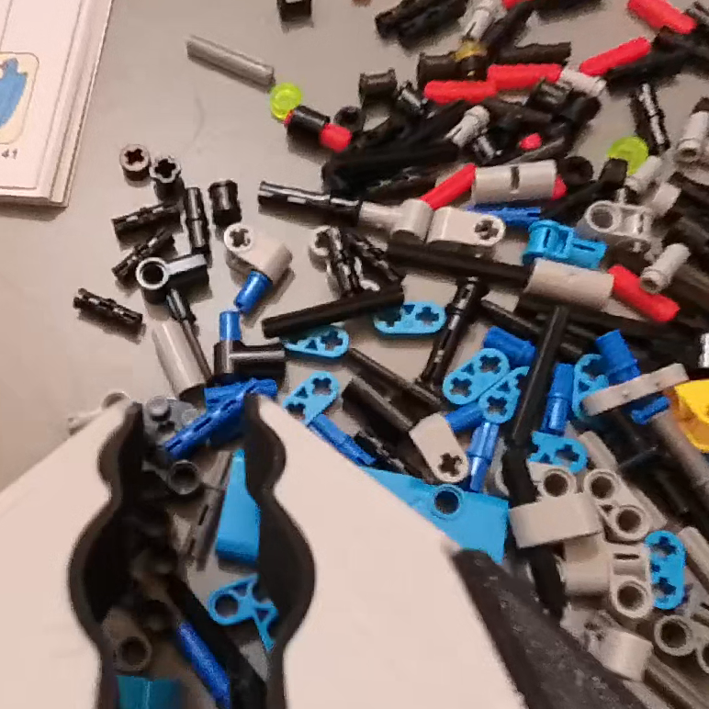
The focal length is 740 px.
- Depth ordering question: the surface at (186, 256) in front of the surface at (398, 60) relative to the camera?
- Yes.
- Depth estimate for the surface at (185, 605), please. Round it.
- 0.14 m.
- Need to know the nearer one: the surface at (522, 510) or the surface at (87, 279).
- The surface at (522, 510).
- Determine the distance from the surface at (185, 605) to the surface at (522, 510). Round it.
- 0.07 m.
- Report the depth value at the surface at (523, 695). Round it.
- 0.08 m.
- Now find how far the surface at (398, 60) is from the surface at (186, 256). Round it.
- 0.07 m.
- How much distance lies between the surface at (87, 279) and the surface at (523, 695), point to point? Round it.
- 0.14 m.
